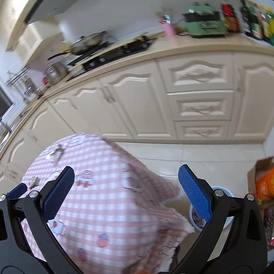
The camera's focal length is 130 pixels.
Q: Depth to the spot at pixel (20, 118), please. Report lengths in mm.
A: 1068mm.
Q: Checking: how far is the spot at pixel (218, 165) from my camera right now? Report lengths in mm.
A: 841mm.
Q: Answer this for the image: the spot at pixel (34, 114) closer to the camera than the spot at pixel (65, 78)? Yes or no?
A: Yes.
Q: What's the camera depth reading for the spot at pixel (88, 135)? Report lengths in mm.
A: 415mm.
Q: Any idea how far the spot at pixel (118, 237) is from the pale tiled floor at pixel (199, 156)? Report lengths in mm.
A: 941mm.
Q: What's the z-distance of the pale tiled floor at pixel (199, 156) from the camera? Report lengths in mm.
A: 956mm.
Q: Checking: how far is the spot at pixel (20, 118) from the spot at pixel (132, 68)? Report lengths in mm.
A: 1427mm.
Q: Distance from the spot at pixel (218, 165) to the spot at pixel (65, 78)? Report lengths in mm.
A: 1702mm.
